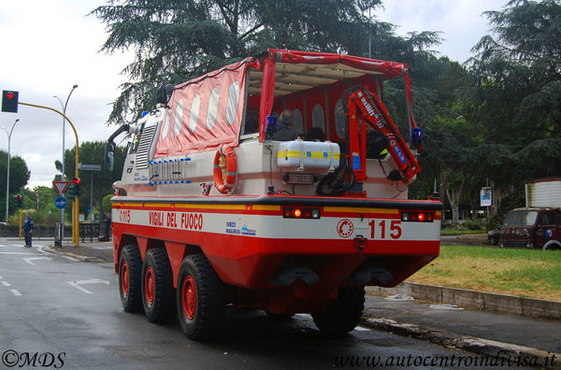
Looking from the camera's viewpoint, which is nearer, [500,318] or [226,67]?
[226,67]

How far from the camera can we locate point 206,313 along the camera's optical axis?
23.6 ft

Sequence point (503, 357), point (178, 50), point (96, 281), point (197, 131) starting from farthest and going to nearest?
point (178, 50) > point (96, 281) > point (197, 131) > point (503, 357)

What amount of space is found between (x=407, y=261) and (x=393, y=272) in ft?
0.80

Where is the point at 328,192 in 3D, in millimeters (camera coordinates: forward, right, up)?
(6906, 493, -72)

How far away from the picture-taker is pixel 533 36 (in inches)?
1340

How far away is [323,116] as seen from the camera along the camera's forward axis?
28.5ft

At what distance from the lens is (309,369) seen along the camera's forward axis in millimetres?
6367

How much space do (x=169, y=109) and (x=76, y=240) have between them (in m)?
22.5

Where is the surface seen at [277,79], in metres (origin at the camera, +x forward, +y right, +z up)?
(8.48, -0.04, 1.32)

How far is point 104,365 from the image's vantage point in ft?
20.6

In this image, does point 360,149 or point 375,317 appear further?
point 375,317

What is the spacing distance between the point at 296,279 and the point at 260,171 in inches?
44.1

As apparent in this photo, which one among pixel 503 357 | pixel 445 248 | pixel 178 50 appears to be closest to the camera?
pixel 503 357

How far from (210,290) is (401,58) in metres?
23.1

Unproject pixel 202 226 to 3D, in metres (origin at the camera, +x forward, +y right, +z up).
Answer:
(7.35, -0.85, -0.45)

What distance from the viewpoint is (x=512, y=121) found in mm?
32344

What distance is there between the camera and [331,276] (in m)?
6.79

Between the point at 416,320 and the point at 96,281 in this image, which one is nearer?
the point at 416,320

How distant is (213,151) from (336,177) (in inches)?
58.3

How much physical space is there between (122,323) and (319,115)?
3.75 meters

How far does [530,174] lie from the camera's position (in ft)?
104

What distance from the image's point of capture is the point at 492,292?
33.3 ft
